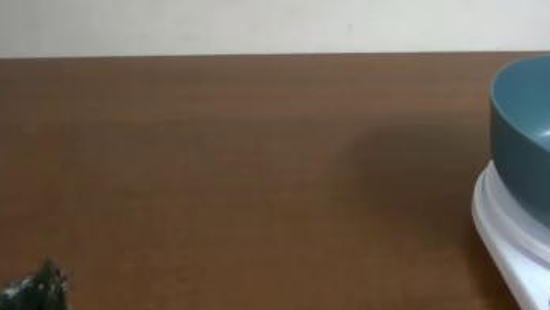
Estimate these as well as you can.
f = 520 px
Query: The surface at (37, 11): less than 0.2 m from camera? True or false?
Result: false
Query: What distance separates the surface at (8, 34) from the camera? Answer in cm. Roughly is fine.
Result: 60 cm
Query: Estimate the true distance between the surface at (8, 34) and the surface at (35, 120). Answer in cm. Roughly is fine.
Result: 17 cm
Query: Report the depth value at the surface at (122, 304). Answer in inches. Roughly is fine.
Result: 12 in
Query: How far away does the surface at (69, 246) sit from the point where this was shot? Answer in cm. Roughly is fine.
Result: 36 cm
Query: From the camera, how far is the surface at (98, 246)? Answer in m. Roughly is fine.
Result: 0.36 m
